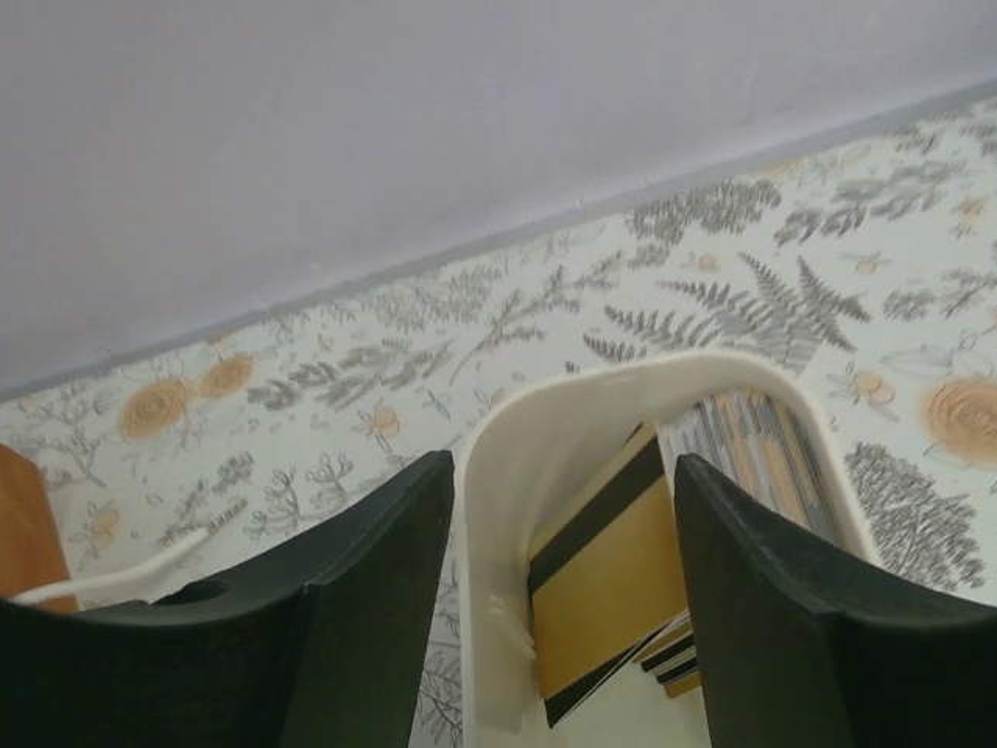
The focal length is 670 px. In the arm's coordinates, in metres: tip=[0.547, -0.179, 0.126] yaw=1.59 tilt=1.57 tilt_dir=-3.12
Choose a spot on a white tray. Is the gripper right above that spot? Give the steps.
White tray: at (550, 435)
Where the gripper would land: (601, 563)
Offset right in the picture ~ -0.013 m
Offset up in the picture ~ 0.036 m
Picture right, in the arm's axes = (cos(yaw), sin(yaw)) = (cos(1.59), sin(1.59)) = (-0.019, 1.000)
Picture up, in the arm's axes = (-sin(yaw), cos(yaw)) = (-1.000, -0.019)
Move = offset right * picture right + offset up * picture up = -0.013 * (-0.019, 1.000) + 0.036 * (-1.000, -0.019) = (-0.036, -0.014) m
New position = tip + move = (0.547, -0.179) + (-0.036, -0.014) = (0.511, -0.193) m
Distance to move = sqrt((-0.036)**2 + (-0.014)**2) = 0.039 m
Lined up (within 0.02 m)? 0.039 >= 0.02, so no
